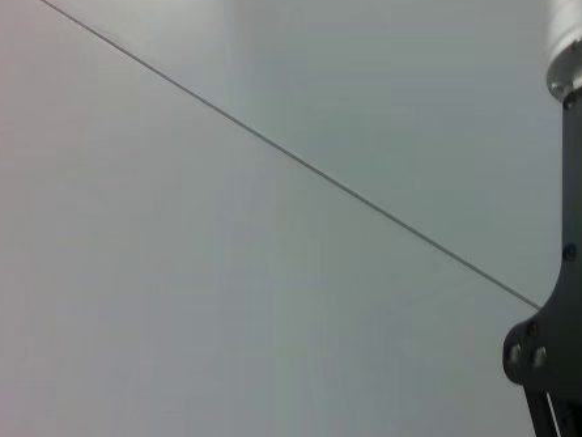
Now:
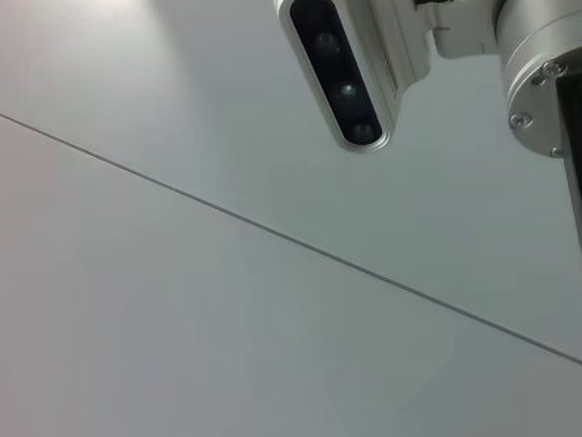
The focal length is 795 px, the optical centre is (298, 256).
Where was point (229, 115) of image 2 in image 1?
[259, 29]
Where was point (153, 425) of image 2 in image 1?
[137, 323]
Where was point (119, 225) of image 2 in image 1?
[131, 121]
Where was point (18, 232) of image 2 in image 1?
[28, 110]
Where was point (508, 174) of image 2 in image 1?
[532, 135]
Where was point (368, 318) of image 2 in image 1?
[367, 254]
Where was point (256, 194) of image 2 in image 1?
[275, 113]
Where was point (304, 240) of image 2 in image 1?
[316, 166]
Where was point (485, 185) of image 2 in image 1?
[508, 142]
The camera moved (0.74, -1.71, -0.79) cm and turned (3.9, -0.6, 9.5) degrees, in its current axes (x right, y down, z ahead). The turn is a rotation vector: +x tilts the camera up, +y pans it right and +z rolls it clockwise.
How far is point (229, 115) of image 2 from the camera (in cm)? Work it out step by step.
In image 1: (259, 29)
Lens distortion: small
With the camera's turn undone = (259, 29) rotated by (-3.9, 0.6, -9.5) degrees = (236, 95)
Disparity in y = 95 - 115 = -20 px
Pixels from centre = 95 - 256 = -161 px
Depth = (focal length * move down - pixels from centre * move ahead) / disparity = (795 * (-1.71) - (-161) * (-0.79)) / (-20) = (-1359.45 - 127.19) / (-20) = -1486.64 / (-20) = 74.3 cm
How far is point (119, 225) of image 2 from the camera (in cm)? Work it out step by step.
In image 1: (131, 121)
Lens distortion: small
With the camera's turn undone = (131, 121) rotated by (-3.9, 0.6, -9.5) degrees = (126, 204)
Disparity in y = 204 - 225 = -21 px
Pixels from centre = 204 - 256 = -52 px
Depth = (focal length * move down - pixels from centre * move ahead) / disparity = (795 * (-1.71) - (-52) * (-0.79)) / (-21) = (-1359.45 - 41.08) / (-21) = -1400.53 / (-21) = 66.7 cm
